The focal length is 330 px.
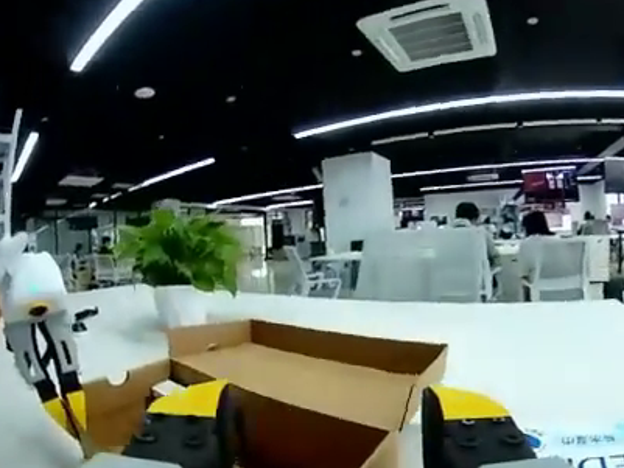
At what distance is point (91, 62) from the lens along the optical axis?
7.216 ft

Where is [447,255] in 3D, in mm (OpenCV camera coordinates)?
(456, 72, 1041)

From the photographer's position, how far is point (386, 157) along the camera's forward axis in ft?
16.829

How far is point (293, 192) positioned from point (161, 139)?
2.186 metres

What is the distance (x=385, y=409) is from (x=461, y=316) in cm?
63.9

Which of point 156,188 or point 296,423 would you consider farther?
point 156,188

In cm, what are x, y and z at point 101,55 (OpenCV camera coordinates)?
(-186.4, -159.6, 214.5)

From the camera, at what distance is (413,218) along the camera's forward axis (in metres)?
4.991

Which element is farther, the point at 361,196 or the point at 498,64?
the point at 361,196

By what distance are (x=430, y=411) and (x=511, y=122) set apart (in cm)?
476.0

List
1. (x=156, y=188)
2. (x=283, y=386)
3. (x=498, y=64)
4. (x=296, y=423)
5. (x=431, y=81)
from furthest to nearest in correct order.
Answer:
1. (x=156, y=188)
2. (x=431, y=81)
3. (x=498, y=64)
4. (x=283, y=386)
5. (x=296, y=423)

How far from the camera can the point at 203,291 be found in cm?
81.5

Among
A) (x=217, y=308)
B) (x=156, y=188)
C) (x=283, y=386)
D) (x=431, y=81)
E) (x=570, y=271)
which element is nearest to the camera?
(x=283, y=386)

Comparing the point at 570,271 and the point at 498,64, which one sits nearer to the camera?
the point at 570,271

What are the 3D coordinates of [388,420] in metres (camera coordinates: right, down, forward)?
(0.060, 0.147, 0.224)

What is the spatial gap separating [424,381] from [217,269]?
0.652 meters

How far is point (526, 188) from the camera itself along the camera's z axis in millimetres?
2709

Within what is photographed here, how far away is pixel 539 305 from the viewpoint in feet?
2.506

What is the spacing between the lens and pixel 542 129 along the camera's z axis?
367.9cm

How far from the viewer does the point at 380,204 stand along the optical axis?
16.782 feet

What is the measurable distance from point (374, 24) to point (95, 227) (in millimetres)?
5429

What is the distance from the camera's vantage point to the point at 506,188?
14.088 feet

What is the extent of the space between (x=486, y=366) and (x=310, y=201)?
4705mm
